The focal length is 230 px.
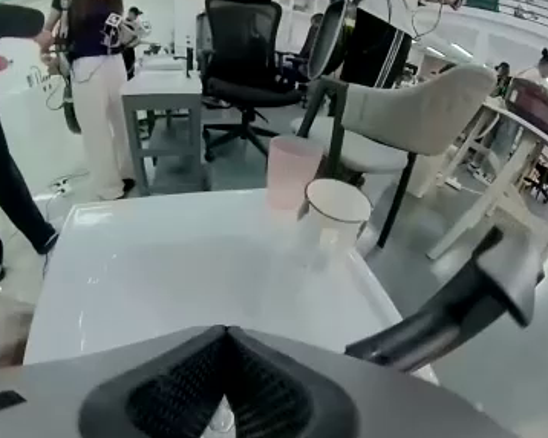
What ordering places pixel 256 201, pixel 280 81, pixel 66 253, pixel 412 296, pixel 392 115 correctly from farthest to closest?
pixel 280 81, pixel 412 296, pixel 392 115, pixel 256 201, pixel 66 253

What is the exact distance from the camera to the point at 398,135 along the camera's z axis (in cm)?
55.2

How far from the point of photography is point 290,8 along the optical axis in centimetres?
285.7

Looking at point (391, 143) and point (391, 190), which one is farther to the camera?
point (391, 190)

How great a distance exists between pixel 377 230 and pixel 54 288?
1.337 meters

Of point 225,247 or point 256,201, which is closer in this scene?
point 225,247

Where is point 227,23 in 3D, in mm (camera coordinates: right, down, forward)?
(-259, -1318, 1269)

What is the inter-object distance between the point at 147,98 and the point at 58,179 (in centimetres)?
129.5

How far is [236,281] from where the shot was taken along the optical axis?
0.910 feet

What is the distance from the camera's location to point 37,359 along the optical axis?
13.9 cm

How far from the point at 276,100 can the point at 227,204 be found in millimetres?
1099

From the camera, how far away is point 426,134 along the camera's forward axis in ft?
1.775

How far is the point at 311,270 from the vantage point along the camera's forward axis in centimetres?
29.7

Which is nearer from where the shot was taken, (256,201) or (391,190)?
(256,201)

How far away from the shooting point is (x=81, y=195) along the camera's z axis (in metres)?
1.386

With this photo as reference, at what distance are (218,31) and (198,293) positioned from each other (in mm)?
1706

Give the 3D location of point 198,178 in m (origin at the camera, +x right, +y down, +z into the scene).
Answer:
(-0.462, -0.252, 1.369)

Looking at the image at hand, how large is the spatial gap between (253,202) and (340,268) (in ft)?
0.557

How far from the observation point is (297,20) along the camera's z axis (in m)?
3.014

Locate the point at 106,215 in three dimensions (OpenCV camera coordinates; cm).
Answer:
(-24.9, -0.5, 29.2)

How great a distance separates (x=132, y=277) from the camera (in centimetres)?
24.2

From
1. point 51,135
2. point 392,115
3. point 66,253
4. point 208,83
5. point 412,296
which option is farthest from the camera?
point 51,135

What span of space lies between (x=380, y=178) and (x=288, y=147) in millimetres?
1587
